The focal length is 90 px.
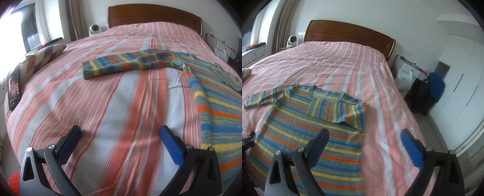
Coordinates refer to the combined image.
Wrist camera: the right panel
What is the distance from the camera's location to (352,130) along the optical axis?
1.066 feet

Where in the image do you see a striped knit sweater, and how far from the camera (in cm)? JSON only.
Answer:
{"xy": [302, 128], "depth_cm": 25.3}

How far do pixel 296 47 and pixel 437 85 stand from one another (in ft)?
8.818

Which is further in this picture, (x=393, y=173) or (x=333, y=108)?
(x=333, y=108)

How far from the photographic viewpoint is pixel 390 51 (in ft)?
5.269

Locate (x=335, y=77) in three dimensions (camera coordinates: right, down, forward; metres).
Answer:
(-0.197, -0.176, 0.608)

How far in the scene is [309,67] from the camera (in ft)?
1.970

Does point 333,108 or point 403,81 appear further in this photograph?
point 403,81

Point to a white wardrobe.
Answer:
(461, 90)

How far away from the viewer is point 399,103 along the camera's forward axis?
62.3cm

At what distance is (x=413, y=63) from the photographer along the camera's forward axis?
1788 millimetres

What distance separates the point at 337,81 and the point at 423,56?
7.336ft

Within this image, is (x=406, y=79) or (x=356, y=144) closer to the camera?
(x=356, y=144)

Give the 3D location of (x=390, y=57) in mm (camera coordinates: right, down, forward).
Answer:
(565, -966, 1791)

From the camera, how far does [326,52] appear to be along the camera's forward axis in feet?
3.550

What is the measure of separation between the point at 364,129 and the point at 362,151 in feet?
0.306

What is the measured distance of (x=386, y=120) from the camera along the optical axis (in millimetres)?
432

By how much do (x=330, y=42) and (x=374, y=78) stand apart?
47.53 inches

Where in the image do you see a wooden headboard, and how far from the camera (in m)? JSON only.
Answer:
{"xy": [348, 36], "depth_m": 1.388}

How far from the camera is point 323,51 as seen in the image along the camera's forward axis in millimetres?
1083
